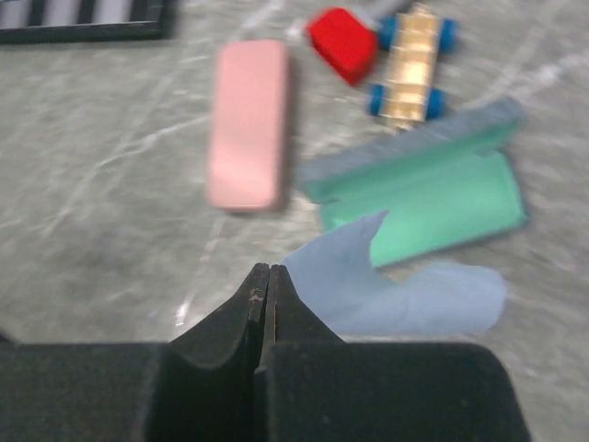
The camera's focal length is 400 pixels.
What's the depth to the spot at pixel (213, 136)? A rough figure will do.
Approximately 0.38 m.
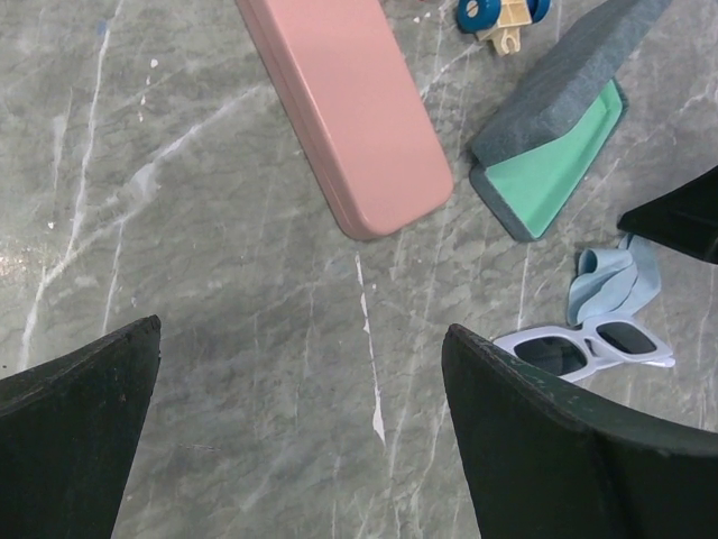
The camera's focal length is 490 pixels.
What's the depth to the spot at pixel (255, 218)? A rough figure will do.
Approximately 0.26 m.
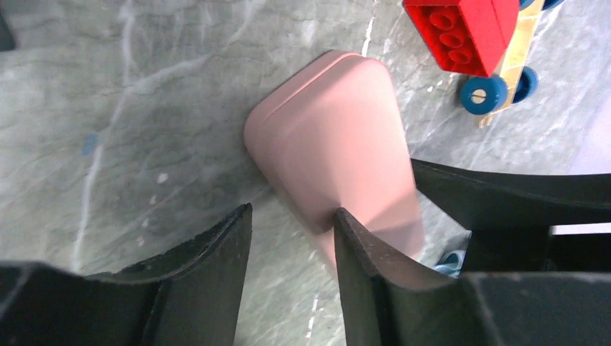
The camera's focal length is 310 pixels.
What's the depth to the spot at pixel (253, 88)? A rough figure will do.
Approximately 0.13 m.
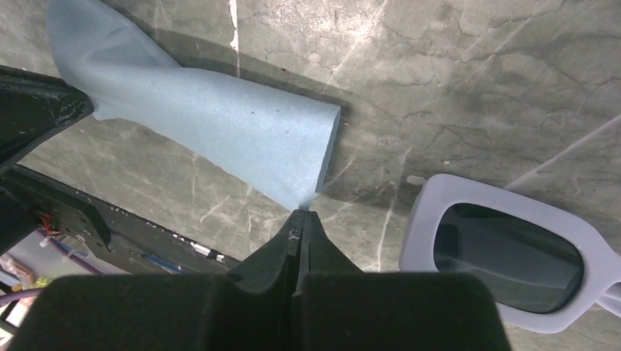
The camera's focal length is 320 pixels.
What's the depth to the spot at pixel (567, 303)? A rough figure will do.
Approximately 0.11 m.
